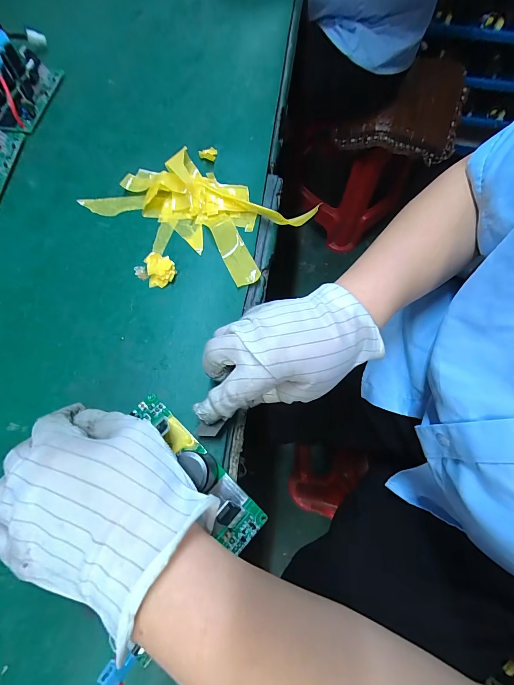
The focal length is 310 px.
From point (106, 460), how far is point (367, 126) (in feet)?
3.140

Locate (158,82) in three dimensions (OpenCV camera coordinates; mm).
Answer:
(-136, -362, 427)

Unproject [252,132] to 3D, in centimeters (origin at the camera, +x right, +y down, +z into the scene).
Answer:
(-0.6, -25.9, 37.9)

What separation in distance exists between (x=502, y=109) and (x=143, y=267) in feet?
5.178

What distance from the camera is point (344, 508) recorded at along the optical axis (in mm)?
419

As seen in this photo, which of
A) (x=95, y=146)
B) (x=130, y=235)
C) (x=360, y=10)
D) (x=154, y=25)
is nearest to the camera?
(x=130, y=235)

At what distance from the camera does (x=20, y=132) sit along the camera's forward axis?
14.52 inches

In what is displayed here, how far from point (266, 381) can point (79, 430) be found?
122 millimetres

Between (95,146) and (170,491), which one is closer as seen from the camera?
(170,491)

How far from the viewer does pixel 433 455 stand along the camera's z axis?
0.900 feet

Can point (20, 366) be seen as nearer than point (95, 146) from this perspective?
Yes

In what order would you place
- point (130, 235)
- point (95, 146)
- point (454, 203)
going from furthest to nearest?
point (95, 146) > point (130, 235) > point (454, 203)

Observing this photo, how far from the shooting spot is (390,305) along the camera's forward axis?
0.807 feet

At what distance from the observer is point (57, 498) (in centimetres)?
15.6

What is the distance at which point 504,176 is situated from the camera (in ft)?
0.769

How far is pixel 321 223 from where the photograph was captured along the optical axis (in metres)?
1.114

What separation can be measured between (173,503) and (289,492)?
856 millimetres

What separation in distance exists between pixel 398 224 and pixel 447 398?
0.161 meters

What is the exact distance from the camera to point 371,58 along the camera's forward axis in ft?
2.081

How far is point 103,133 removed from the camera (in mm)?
376

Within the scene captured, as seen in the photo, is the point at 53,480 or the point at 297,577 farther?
the point at 297,577

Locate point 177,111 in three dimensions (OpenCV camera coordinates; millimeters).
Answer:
(-104, -302, 403)

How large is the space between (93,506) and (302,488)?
744 millimetres
